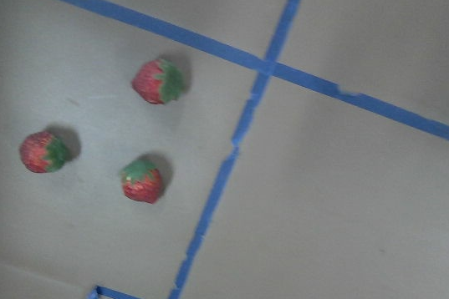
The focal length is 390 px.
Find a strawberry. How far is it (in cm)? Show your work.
Pixel: (157, 83)
Edge pixels: (142, 65), (176, 99)
Size in pixels = √((176 − 142)² + (99 − 65)²) = 48 px
Real size ≈ 3.1 cm
Depth = focal length × real size ÷ size in pixels = 390 × 3.1 ÷ 48 = 25.2 cm
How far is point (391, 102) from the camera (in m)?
0.282
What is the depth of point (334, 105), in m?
0.285
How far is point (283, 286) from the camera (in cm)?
34.5
